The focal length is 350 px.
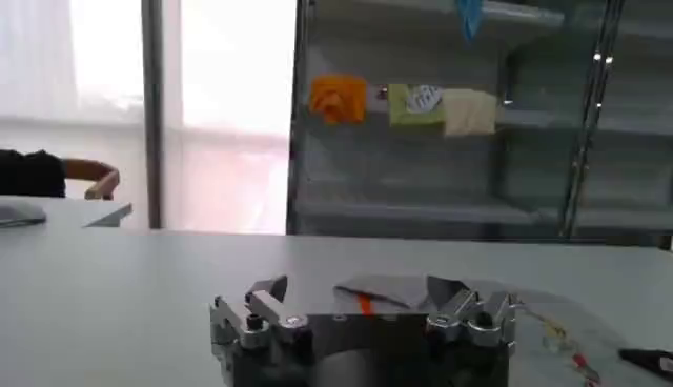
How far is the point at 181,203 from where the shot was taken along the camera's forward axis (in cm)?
176.2

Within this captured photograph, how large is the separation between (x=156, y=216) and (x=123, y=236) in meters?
1.285

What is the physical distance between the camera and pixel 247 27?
1608mm

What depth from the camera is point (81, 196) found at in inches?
67.73

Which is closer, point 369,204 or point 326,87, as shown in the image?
point 326,87

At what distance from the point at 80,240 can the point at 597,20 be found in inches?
58.64

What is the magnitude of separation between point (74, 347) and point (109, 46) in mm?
1759

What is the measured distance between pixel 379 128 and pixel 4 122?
5.800ft

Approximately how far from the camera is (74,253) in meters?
0.509

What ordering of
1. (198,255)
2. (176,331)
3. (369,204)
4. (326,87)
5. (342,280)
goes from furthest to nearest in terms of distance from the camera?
(369,204)
(326,87)
(198,255)
(342,280)
(176,331)

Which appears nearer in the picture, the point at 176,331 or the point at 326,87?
the point at 176,331

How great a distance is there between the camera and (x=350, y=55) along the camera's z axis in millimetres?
1499

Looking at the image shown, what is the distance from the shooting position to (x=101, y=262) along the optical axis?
0.488m

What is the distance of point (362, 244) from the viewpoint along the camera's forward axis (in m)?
0.641

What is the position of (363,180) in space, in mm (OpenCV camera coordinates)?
(117, -80, 1582)

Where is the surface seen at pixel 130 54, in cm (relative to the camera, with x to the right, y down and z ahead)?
(-97.8, -68.0, 162.7)

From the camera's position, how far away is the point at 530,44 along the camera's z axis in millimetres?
1398

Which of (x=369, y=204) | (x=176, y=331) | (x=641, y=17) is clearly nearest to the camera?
(x=176, y=331)

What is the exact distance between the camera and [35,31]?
1.575m

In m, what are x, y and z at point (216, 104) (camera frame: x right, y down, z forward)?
(-0.588, -0.451, 1.675)

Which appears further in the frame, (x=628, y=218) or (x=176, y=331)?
(x=628, y=218)

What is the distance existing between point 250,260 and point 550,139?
1.209m

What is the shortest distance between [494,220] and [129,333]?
1.210 metres
